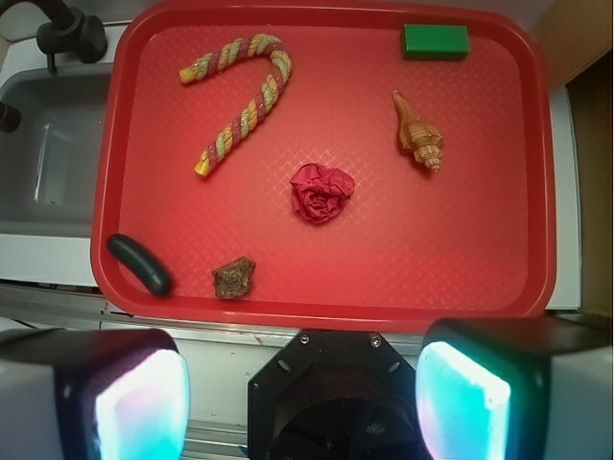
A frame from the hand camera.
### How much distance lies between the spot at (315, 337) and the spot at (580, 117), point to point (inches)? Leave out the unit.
13.0

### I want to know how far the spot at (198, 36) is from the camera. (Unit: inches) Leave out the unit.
12.0

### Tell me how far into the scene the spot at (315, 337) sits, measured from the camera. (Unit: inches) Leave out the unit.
10.3

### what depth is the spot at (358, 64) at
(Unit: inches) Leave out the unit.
11.7

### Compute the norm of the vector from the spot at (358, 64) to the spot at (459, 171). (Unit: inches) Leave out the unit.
5.4

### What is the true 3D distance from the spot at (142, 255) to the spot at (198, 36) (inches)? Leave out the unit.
8.7

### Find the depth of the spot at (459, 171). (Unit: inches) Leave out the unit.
11.2

